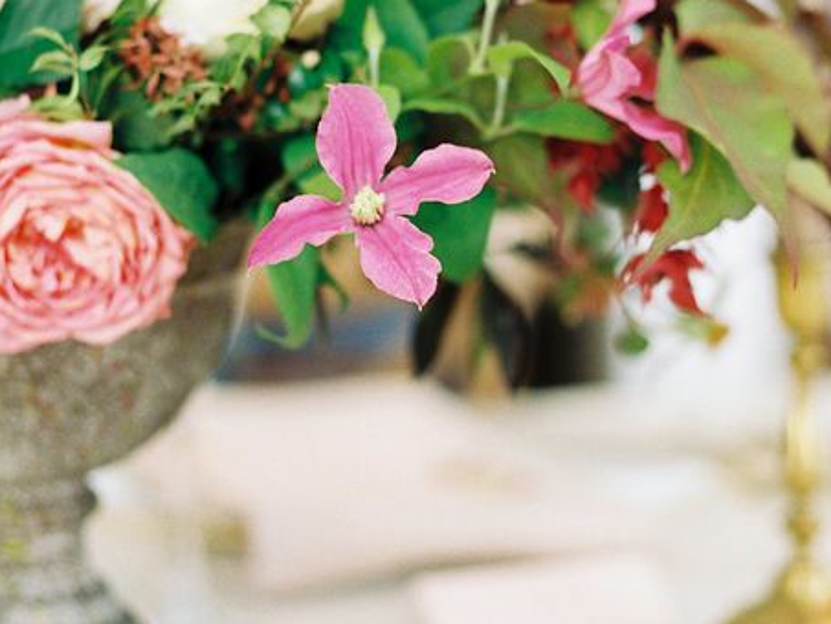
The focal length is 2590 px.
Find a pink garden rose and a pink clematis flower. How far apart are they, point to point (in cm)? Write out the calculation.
Pink garden rose: at (37, 232), depth ≈ 80.7 cm
Pink clematis flower: at (373, 197), depth ≈ 73.4 cm
Offset across the image ≈ 10.9 cm
Depth offset = 80.7 - 73.4 = 7.3 cm
Distance = √(offset across the image² + depth offset²) = √(10.9² + 7.3²) = 13.1 cm
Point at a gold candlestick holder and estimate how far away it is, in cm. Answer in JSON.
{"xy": [802, 577], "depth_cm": 102.7}
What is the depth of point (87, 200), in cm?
80.0
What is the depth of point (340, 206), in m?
0.738
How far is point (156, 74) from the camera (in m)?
0.806
